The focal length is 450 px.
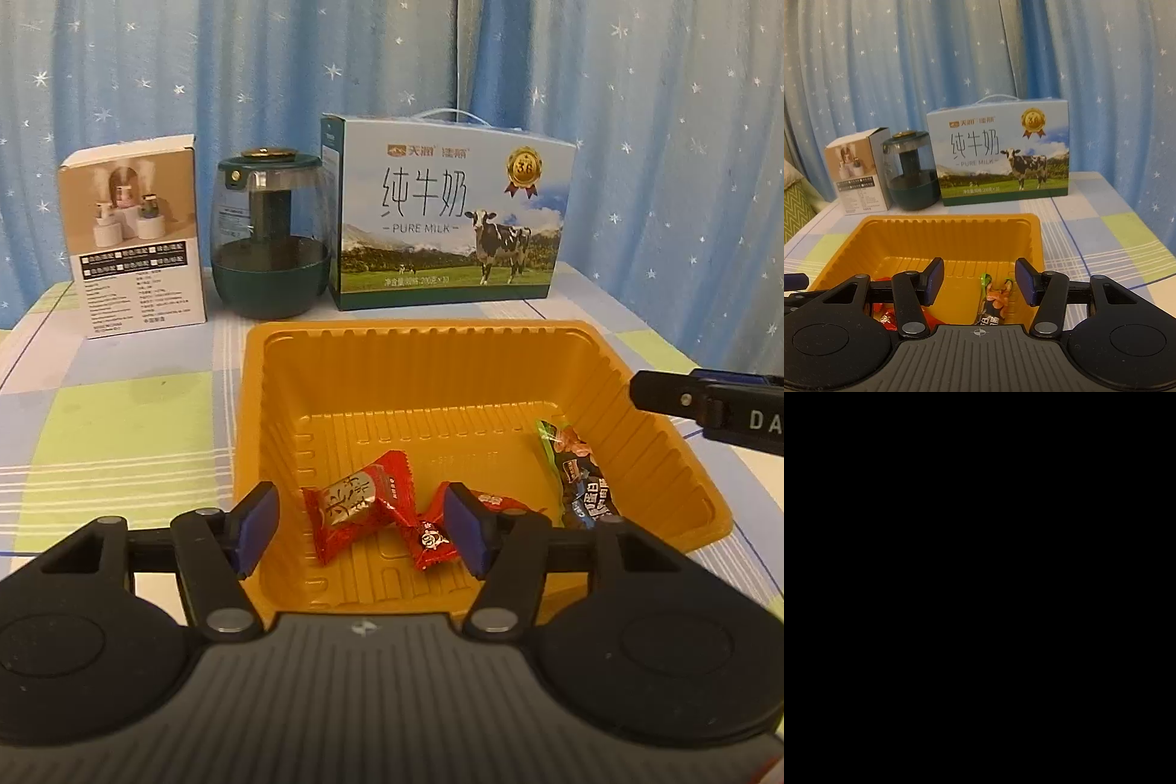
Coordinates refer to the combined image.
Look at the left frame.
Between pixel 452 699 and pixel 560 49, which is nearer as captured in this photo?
pixel 452 699

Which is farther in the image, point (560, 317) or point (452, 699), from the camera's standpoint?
point (560, 317)

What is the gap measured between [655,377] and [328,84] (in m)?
0.670

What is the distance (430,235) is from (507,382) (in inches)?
7.62

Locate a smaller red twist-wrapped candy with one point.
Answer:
[434,536]

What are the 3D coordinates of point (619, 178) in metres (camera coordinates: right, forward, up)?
(0.387, 0.626, 0.353)

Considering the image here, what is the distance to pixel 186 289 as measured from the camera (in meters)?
0.404

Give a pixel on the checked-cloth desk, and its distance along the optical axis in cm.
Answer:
[91,434], 28.8 cm

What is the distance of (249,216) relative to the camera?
0.382m

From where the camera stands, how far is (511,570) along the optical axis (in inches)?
3.00

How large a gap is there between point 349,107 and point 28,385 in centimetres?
60.3

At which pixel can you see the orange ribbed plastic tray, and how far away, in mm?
(676, 464), 245 mm

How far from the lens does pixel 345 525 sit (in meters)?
0.234

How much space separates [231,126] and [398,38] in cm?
29.8

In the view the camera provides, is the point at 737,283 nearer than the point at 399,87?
No

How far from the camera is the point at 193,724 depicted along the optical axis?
0.038 m

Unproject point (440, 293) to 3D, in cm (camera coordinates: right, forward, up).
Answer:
(5.5, 49.8, 11.1)

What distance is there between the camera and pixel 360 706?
0.045 meters

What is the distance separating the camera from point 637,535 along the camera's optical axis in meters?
0.082

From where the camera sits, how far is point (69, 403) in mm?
310

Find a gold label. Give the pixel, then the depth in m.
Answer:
[357,506], 0.234 m
